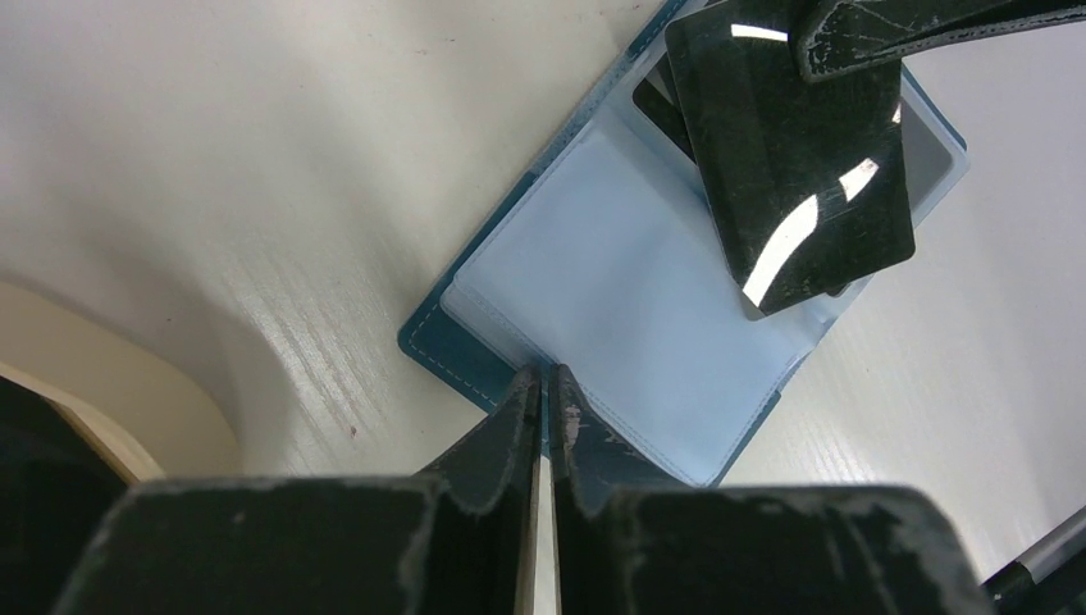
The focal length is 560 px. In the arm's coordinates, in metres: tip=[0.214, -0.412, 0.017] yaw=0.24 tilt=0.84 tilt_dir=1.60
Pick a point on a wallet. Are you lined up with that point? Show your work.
Wallet: pixel (585, 285)
Spot straight below the gripper: (538, 373)
Error right in the picture ~ 0.012 m
Error up in the picture ~ 0.025 m
Picture right, in the arm's axes = (cos(yaw), sin(yaw)) = (cos(0.24), sin(0.24)) = (0.971, 0.238)
Picture up, in the arm's axes = (-sin(yaw), cos(yaw)) = (-0.238, 0.971)
Move = error right * picture right + error up * picture up = 0.012 * (0.971, 0.238) + 0.025 * (-0.238, 0.971) = (0.006, 0.027) m
Goal = tip + move = (0.214, -0.412) + (0.006, 0.027) = (0.220, -0.385) m
Length of the move = sqrt(0.006**2 + 0.027**2) = 0.028 m
Lined up (within 0.02 m)? 0.028 >= 0.02, so no
